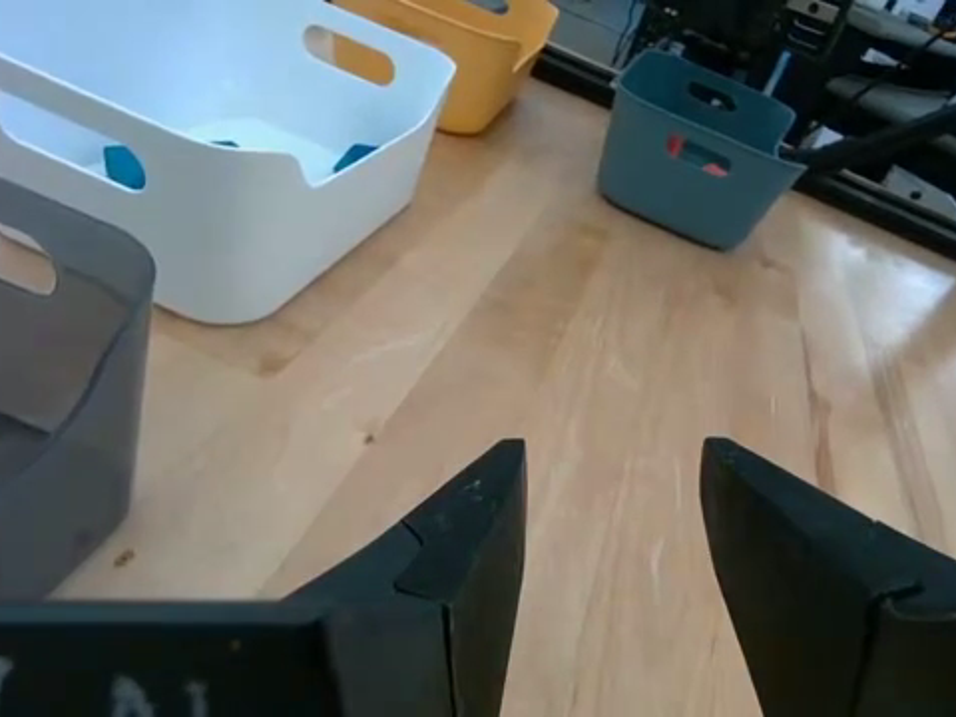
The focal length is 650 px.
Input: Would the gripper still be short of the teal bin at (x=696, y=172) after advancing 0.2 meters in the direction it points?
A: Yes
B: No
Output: A
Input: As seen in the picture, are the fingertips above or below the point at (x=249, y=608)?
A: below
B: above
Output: B
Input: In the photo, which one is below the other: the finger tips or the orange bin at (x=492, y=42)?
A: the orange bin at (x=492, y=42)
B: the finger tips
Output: B
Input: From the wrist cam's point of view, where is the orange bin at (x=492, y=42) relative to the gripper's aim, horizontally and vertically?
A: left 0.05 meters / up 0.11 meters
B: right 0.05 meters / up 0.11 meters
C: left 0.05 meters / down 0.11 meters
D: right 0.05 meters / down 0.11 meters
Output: A
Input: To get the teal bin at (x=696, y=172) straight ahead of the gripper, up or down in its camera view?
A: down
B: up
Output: B
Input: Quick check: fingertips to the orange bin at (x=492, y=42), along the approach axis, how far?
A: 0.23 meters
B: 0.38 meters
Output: B
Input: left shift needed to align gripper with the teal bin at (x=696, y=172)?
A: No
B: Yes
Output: A
